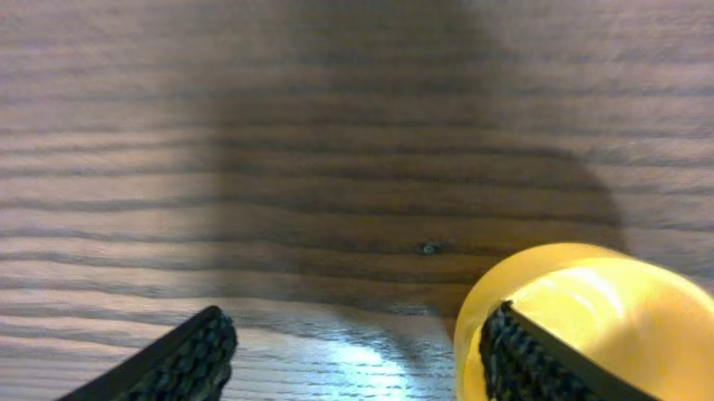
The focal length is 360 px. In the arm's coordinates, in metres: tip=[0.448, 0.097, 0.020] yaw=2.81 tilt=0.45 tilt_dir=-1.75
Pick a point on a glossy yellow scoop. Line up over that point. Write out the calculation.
Glossy yellow scoop: at (623, 310)
Going straight down, the gripper lands at: (362, 302)
Gap right in the image ≈ 0.080 m
Gap up in the image ≈ 0.001 m
Image right, in the arm's axes = (cos(yaw), sin(yaw)) = (cos(2.81), sin(2.81)) = (-0.946, 0.326)
Image up, in the arm's axes = (-sin(yaw), cos(yaw)) = (-0.326, -0.946)
Move = gap right · image right + gap up · image up = 0.080 · (-0.946, 0.326) + 0.001 · (-0.326, -0.946) = (-0.076, 0.025) m
Goal = tip + move = (0.448, 0.097) + (-0.076, 0.025) = (0.372, 0.122) m
Length of the move = √((-0.076)² + 0.025²) = 0.080 m
Lined up already (within 0.02 m)? 0.080 ≥ 0.02, so no
